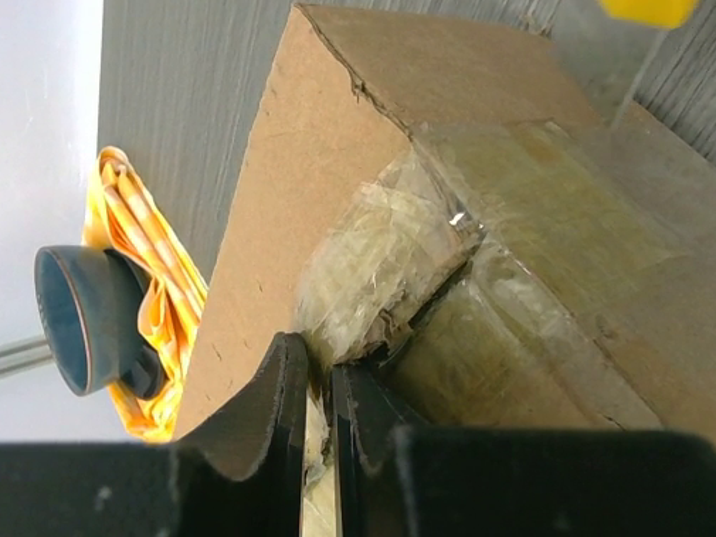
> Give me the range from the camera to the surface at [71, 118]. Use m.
Relative to the camera, the surface at [71, 118] sits at a depth of 0.533 m.
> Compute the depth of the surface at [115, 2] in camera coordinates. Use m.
The distance between the lens and the surface at [115, 2] is 0.439 m.
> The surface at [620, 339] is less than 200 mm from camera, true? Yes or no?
yes
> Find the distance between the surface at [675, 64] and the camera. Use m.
Seen from the camera, the surface at [675, 64] lies at a depth of 0.176 m.
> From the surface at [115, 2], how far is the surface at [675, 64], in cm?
The surface at [675, 64] lies at a distance from the surface at [115, 2] of about 42.1 cm.
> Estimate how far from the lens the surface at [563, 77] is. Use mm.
Looking through the camera, the surface at [563, 77] is about 167 mm away.
